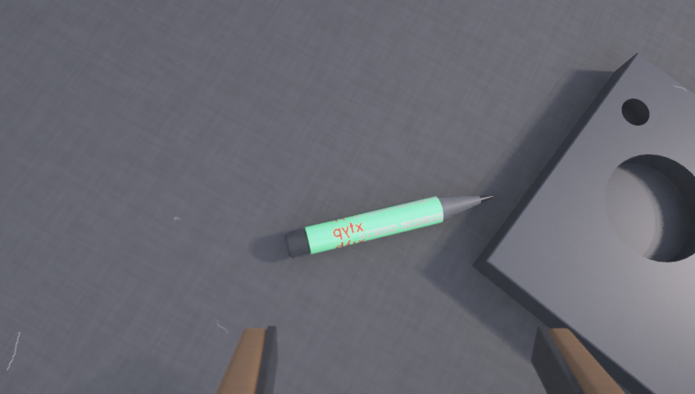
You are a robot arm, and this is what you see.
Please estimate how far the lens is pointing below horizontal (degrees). roughly 75 deg
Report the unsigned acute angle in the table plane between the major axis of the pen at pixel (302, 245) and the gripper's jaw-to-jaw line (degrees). roughly 15 deg
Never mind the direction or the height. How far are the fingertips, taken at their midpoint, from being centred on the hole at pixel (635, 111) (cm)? roughly 14 centimeters
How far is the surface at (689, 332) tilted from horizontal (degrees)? roughly 0 deg
